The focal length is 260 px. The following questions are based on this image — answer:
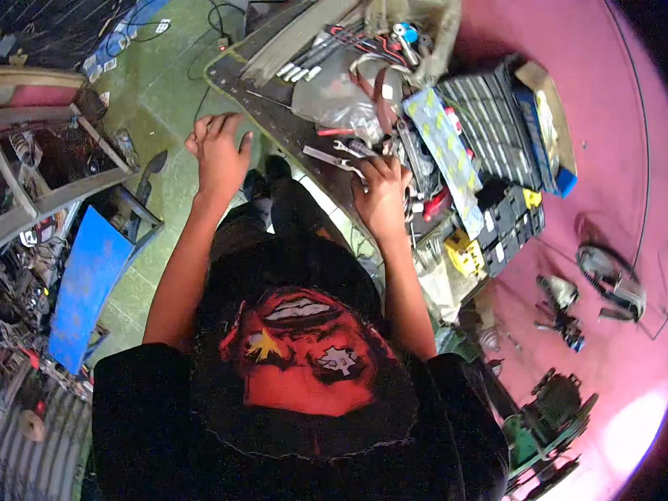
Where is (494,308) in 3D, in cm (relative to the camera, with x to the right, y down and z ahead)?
(109.6, 38.2, 146.7)

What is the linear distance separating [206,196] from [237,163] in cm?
6.8

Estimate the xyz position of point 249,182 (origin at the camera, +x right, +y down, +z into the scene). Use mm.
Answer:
(-413, -340, 1199)

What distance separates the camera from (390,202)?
37.7 cm

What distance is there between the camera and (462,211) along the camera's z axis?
55.0cm

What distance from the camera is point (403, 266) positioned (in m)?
0.394

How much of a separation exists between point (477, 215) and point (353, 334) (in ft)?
1.567

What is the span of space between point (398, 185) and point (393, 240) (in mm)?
85

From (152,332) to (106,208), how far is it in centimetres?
124.8

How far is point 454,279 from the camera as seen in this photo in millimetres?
771

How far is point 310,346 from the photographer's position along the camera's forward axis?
11.47 inches

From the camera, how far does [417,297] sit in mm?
399

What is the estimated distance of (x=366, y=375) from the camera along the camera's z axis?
26.2cm

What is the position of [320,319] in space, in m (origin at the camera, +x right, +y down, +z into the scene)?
(-0.016, 0.089, 0.328)

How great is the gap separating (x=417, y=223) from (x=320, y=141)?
1.081 feet

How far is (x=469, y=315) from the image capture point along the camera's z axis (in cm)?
139.5

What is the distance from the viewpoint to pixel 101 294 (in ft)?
2.406

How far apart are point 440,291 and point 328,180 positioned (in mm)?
443
